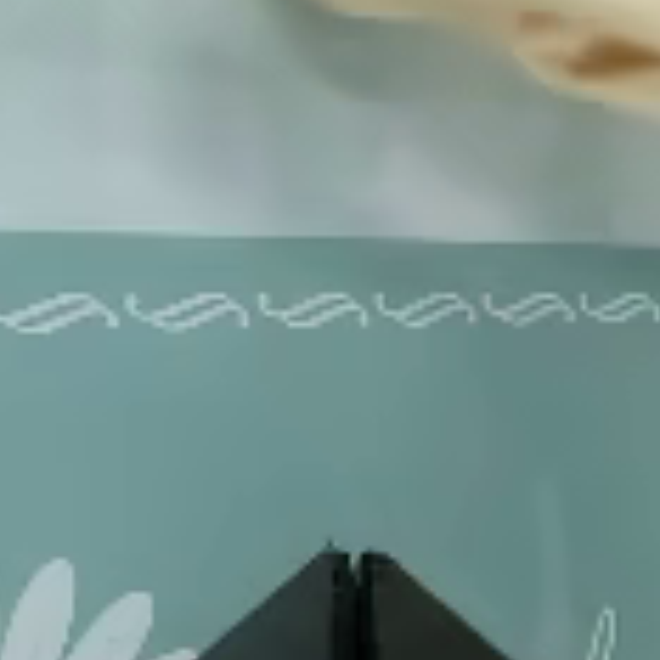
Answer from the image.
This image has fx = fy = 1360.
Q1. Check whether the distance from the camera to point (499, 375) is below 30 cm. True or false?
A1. false

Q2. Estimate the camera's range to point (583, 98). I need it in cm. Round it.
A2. ~40 cm

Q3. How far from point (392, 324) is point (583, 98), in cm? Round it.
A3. ~10 cm

